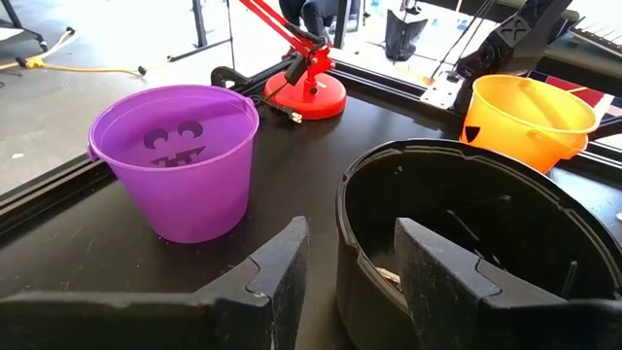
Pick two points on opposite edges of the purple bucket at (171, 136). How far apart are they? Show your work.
Physical size ≈ 15.8 cm
Opposite edges: (159, 234), (179, 86)
Apparent size = √((179 - 159)² + (234 - 86)²) = 149 px
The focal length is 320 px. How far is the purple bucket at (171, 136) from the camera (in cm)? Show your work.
Depth = focal length · physical size / apparent size = 320 · 15.8 / 149 = 33.9 cm
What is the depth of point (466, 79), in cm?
54.1
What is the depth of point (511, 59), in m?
0.460
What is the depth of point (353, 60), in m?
0.704
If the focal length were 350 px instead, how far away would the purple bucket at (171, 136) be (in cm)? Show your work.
Depth = focal length · physical size / apparent size = 350 · 15.8 / 149 = 37.1 cm
